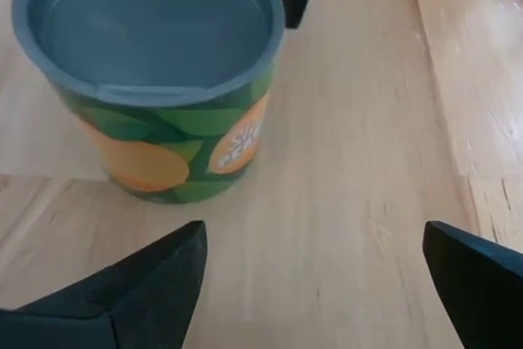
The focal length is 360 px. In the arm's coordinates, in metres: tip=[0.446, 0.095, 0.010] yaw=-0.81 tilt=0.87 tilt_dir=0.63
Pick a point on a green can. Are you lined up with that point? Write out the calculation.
Green can: pixel (152, 45)
Where the gripper would land if lowered vertically: (309, 251)
Error right in the image ≈ -0.053 m
Error up in the image ≈ 0.043 m
Image right, in the arm's axes = (cos(yaw), sin(yaw)) = (cos(-0.81), sin(-0.81)) = (0.689, -0.724)
Image up, in the arm's axes = (-sin(yaw), cos(yaw)) = (0.724, 0.689)
Move = error right * image right + error up * image up = -0.053 * (0.689, -0.724) + 0.043 * (0.724, 0.689) = (-0.005, 0.068) m
New position = tip + move = (0.446, 0.095) + (-0.005, 0.068) = (0.441, 0.163) m
Length of the move = sqrt((-0.005)^2 + 0.068^2) = 0.068 m
Lined up (within 0.02 m)? 0.068 >= 0.02, so no
